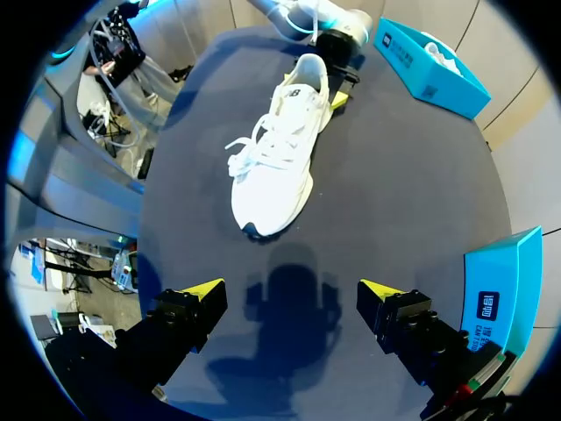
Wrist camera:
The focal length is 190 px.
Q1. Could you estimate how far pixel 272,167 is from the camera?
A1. 22.5 centimetres.

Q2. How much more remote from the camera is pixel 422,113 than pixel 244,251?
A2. 6.9 centimetres.

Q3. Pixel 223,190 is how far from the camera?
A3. 28.2 centimetres.

